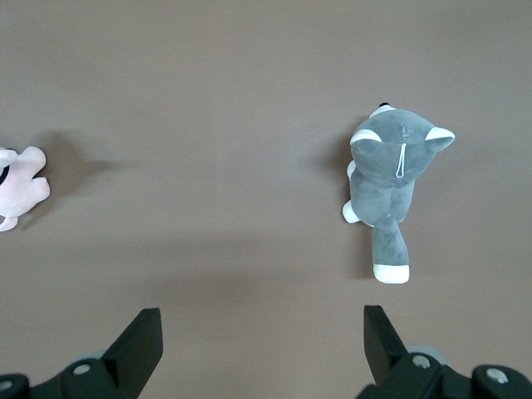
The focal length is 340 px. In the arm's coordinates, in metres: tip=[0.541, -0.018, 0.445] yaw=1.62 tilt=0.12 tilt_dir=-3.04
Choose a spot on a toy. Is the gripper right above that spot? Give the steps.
Toy: at (395, 144)
Where the gripper would land: (279, 222)
Gap right in the picture ≈ 0.160 m
Gap up in the picture ≈ 0.118 m
Picture right, in the arm's axes = (cos(yaw), sin(yaw)) = (cos(1.62), sin(1.62)) = (-0.049, 0.999)
Picture up, in the arm's axes = (-sin(yaw), cos(yaw)) = (-0.999, -0.049)
Move = gap right * picture right + gap up * picture up = 0.160 * (-0.049, 0.999) + 0.118 * (-0.999, -0.049) = (-0.126, 0.154) m
New position = tip + move = (0.541, -0.018) + (-0.126, 0.154) = (0.415, 0.136) m
Distance to move = sqrt((-0.126)^2 + 0.154^2) = 0.199 m
Lined up (within 0.02 m)? 0.199 >= 0.02, so no
